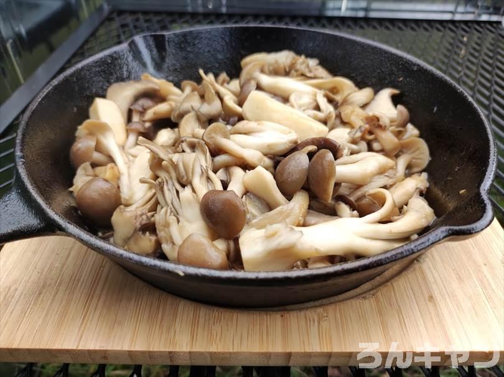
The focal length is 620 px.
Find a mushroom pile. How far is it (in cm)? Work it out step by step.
Pixel: (252, 167)
Endpoints: (73, 165), (426, 175)
Span in pixels = sqrt((426 - 73)^2 + (175 - 165)^2) = 353 px
True span: about 15.4 cm
Depth = focal length * true span / span in pixels = 620 * 15.4 / 353 = 27.0 cm
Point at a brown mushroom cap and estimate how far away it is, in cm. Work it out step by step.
Pixel: (320, 146)
Endpoints: (287, 152), (342, 149)
Span in pixels = sqrt((342 - 287)^2 + (152 - 149)^2) = 55 px
True span: about 2.3 cm
Depth = focal length * true span / span in pixels = 620 * 2.3 / 55 = 25.9 cm
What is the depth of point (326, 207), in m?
0.263
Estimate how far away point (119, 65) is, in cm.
33.6
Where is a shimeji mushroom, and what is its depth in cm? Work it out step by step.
Pixel: (333, 237)
Endpoints: (241, 254), (434, 216)
Span in pixels = sqrt((434 - 241)^2 + (254 - 216)^2) = 197 px
True span: about 7.5 cm
Depth = focal length * true span / span in pixels = 620 * 7.5 / 197 = 23.6 cm
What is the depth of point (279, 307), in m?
0.252
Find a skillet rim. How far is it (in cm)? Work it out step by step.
Pixel: (280, 274)
Endpoints: (18, 177), (489, 200)
Span in pixels = sqrt((489 - 18)^2 + (200 - 177)^2) = 472 px
True span: about 16.6 cm
Depth = focal length * true span / span in pixels = 620 * 16.6 / 472 = 21.8 cm
